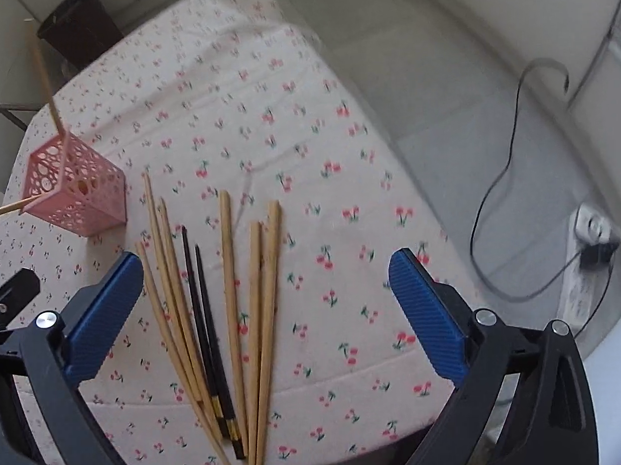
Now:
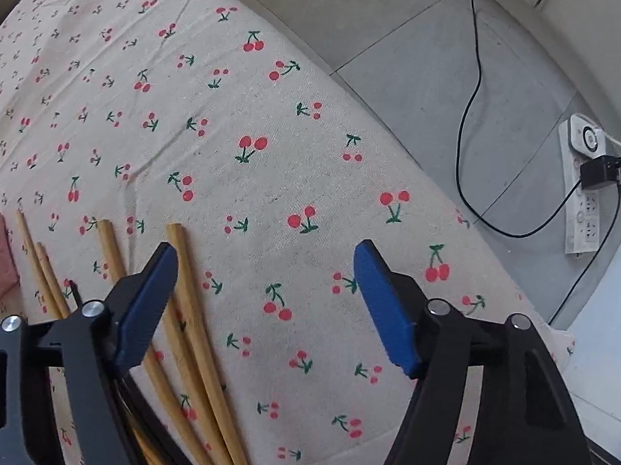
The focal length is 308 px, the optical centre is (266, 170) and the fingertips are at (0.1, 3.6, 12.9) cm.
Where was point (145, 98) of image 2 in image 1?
[269, 126]
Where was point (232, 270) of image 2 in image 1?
[303, 235]
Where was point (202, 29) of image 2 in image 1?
[312, 91]
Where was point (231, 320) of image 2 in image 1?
[294, 264]
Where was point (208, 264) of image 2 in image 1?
[290, 228]
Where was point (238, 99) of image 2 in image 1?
[328, 141]
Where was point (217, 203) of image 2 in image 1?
[304, 196]
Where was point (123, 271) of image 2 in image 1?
[230, 226]
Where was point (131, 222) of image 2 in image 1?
[245, 196]
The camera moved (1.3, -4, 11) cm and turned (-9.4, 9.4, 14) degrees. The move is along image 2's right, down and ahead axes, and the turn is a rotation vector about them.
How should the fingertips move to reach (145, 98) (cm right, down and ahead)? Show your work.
Same point in image 1: (269, 126)
Lens distortion: too large to triangulate
Estimated depth ~ 17.9 cm
Right of the camera ~ -7.6 cm
Down from the camera ~ -4.5 cm
From the fingertips = (right, down, depth) - fingertips = (-7.6, -4.5, 17.9) - (0.1, 3.6, 12.9) = (-7.7, -8.1, 5.0) cm
Between the fingers? no
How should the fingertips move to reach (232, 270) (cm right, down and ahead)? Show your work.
Same point in image 1: (303, 235)
Lens distortion: small
Without the rotation = (303, 235) rotated by (9.4, -9.4, -14) degrees = (261, 179)
Parallax in y = 179 - 270 = -91 px
Pixels from centre = 179 - 170 = 9 px
Depth = (focal length * move down - pixels from centre * move ahead) / parallax = (308 * (-4) - 9 * 11) / (-91) = (-1232 - 99) / (-91) = -1331 / (-91) = 14.6 cm
Right of the camera ~ -1.7 cm
Down from the camera ~ 4.9 cm
From the fingertips = (right, down, depth) - fingertips = (-1.7, 4.9, 14.6) - (0.1, 3.6, 12.9) = (-1.8, 1.3, 1.7) cm
Between the fingers? maybe
